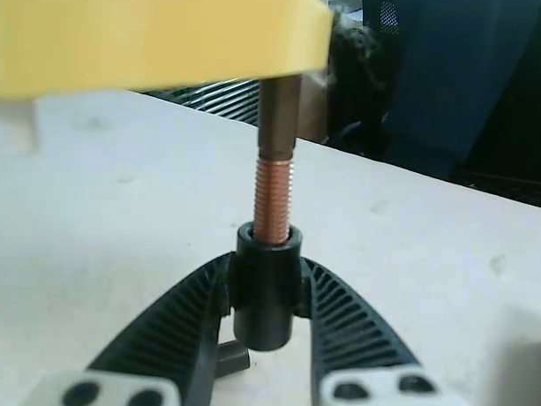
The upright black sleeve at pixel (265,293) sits 4.6 in from the camera.
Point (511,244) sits 13.4 in from the camera.
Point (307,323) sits 10.4 in from the camera.
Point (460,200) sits 15.7 in from the camera.
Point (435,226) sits 14.2 in from the camera.
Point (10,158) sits 17.9 in from the camera.
